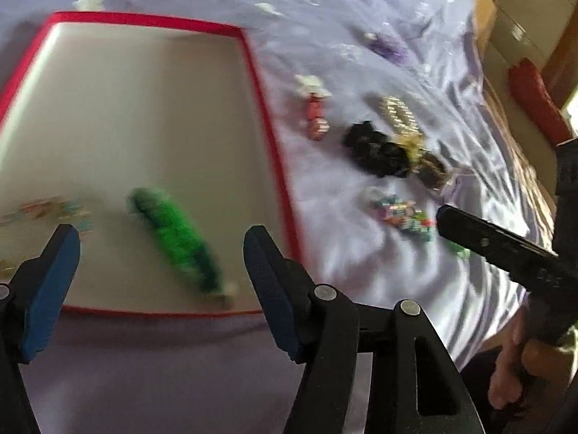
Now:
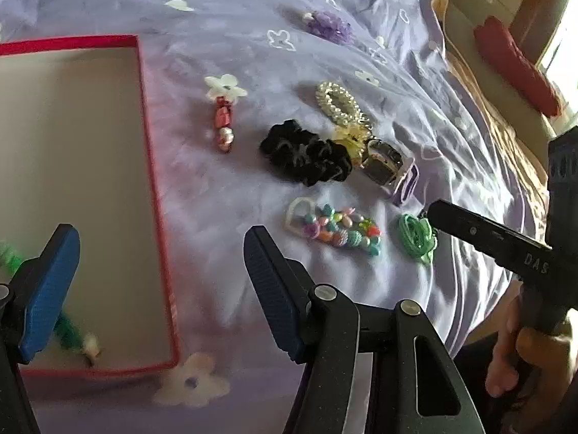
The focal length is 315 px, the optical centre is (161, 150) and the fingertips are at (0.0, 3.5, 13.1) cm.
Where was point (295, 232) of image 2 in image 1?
[371, 212]
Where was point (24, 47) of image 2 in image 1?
[134, 19]
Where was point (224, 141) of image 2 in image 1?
[317, 130]
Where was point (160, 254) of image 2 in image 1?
[284, 210]
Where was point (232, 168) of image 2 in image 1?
[323, 154]
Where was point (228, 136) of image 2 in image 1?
[322, 126]
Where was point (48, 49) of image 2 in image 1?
[159, 25]
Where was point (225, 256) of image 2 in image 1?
[322, 224]
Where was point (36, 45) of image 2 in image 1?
[147, 19]
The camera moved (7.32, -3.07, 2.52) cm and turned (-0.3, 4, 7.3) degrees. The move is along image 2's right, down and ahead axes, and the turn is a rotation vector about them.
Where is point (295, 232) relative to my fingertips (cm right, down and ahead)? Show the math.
Match in image 1: (371, 212)
Lens distortion: too large to triangulate
Depth ≈ 21.6 cm
Right of the camera ≈ 10.1 cm
Down from the camera ≈ 6.1 cm
Offset = (right, down, depth) - fingertips = (10.1, 6.1, 21.6) - (0.0, 3.5, 13.1) = (10.1, 2.6, 8.5) cm
If I closed now, would that point be between the fingertips? no
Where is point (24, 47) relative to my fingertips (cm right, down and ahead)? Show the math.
Match in image 1: (134, 19)
Lens distortion: too large to triangulate
Depth ≈ 29.1 cm
Right of the camera ≈ -14.2 cm
Down from the camera ≈ -10.7 cm
Offset = (right, down, depth) - fingertips = (-14.2, -10.7, 29.1) - (0.0, 3.5, 13.1) = (-14.2, -14.2, 16.0) cm
If I closed now, would that point be between the fingertips? no
